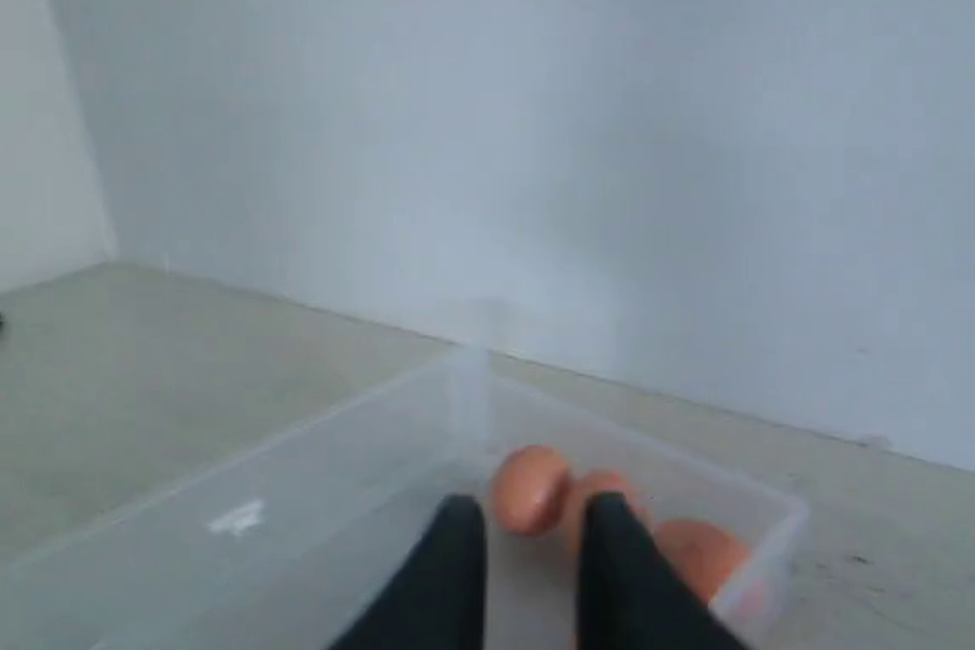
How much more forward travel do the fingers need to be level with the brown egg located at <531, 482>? 28.9 centimeters
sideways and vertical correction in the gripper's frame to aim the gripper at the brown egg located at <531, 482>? left by 0.2 centimeters, down by 14.7 centimeters
